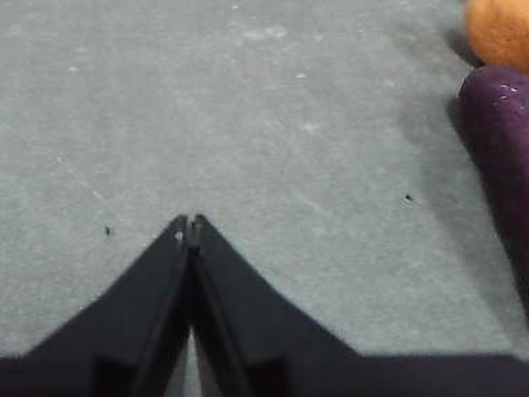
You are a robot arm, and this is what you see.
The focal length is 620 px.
**Question:** From the camera's view, if a tape measure were pulled out from the eggplant to reach the gripper, which way would it extend, right or left?
**Answer:** Left

**Question:** If the picture stays fixed, which way must the frame move to put the eggplant in the centre, left or right?
**Answer:** Right

